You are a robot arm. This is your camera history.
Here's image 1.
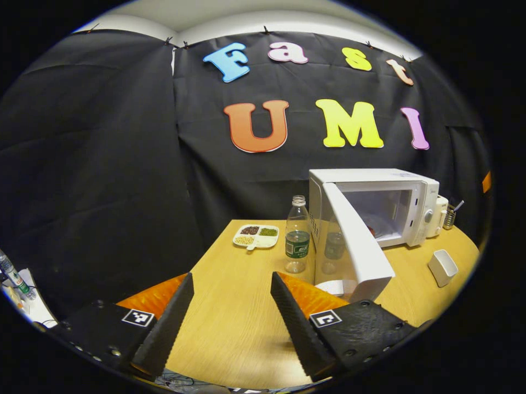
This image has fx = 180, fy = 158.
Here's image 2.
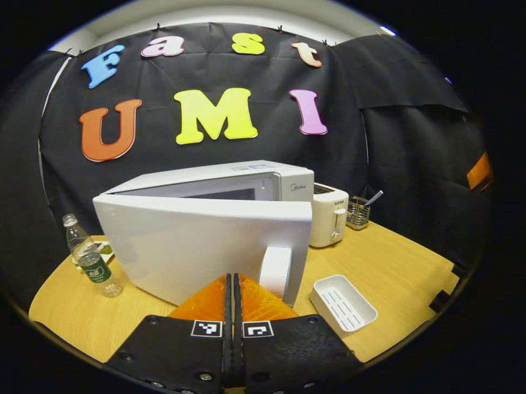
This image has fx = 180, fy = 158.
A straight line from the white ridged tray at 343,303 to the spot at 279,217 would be 10.4 inches long.
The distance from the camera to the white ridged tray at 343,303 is 9.3 inches.
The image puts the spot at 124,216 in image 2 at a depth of 6.5 inches.
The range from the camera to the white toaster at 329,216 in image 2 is 16.3 inches.
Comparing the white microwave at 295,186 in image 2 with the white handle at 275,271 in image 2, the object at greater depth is the white microwave.
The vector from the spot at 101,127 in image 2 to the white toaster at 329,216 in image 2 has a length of 35.8 inches.
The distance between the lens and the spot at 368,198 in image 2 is 36.9 inches.
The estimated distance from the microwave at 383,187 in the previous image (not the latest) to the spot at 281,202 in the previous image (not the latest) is 19.7 inches.
